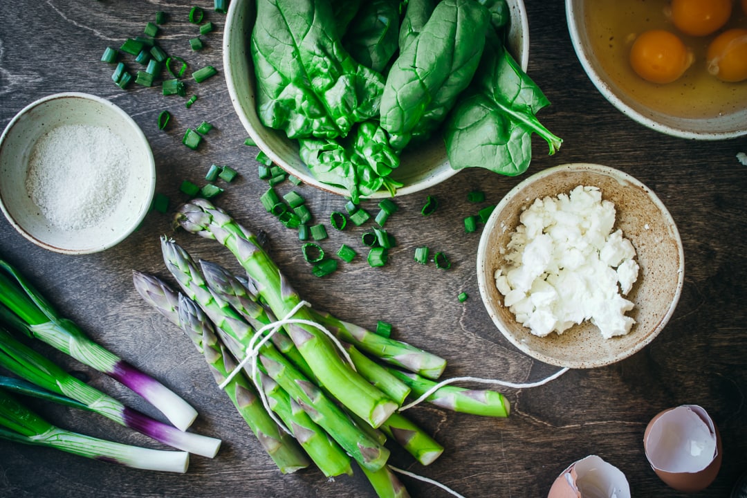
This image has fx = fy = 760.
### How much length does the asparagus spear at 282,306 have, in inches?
around 6.3 inches

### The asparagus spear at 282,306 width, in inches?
around 0.6 inches

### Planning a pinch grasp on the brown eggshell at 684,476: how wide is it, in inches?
around 1.6 inches

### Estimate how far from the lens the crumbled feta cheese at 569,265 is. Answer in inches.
around 16.4 inches

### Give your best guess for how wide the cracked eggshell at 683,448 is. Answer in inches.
around 1.7 inches

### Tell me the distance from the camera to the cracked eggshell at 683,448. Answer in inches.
around 16.8 inches

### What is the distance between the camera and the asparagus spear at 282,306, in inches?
around 16.6 inches

